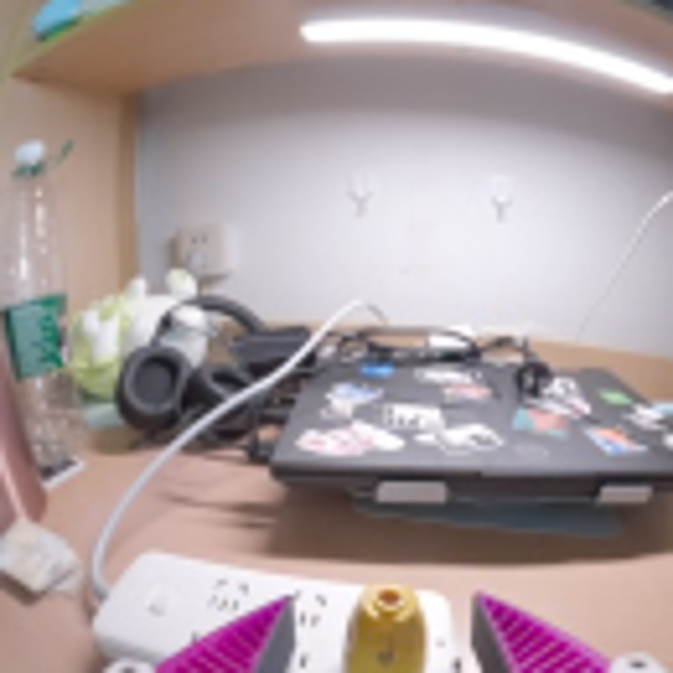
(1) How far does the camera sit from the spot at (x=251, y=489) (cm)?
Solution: 34.6cm
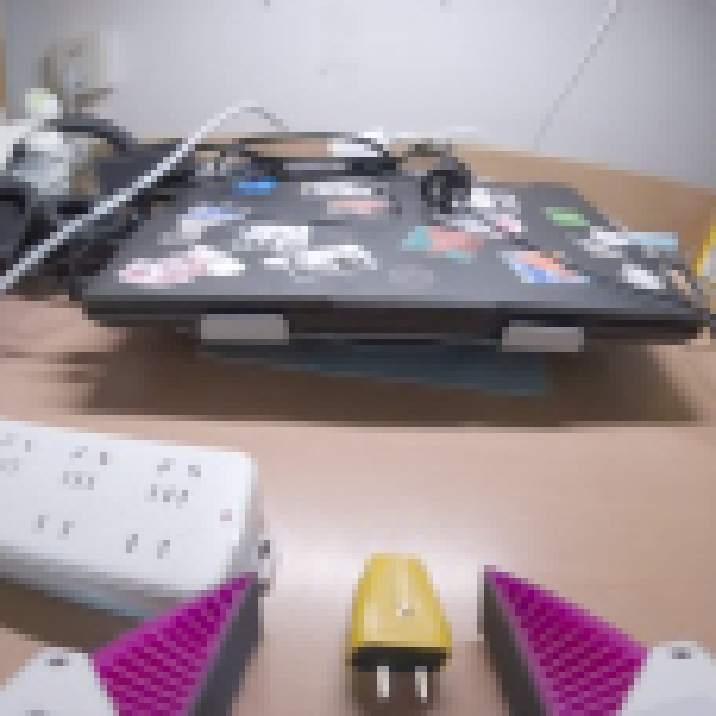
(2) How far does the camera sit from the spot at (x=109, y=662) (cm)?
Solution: 9.6cm
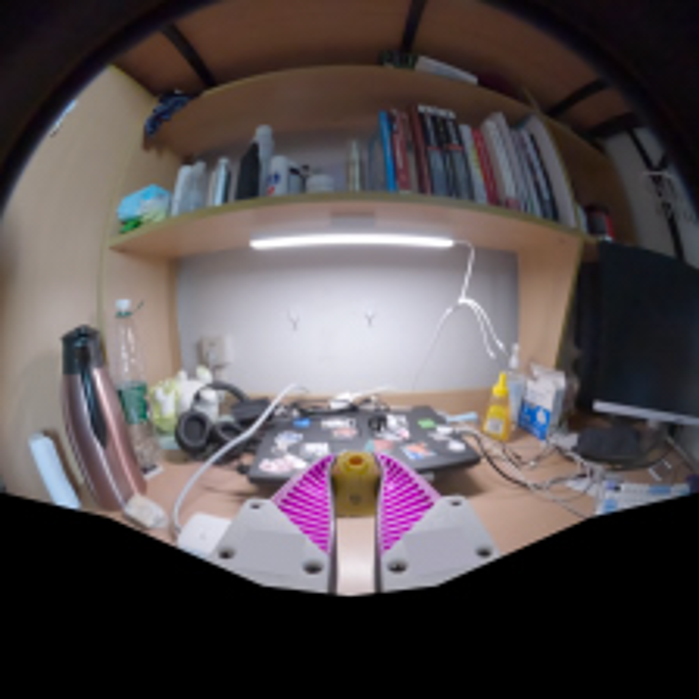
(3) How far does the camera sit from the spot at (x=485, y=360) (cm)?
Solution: 82.7cm
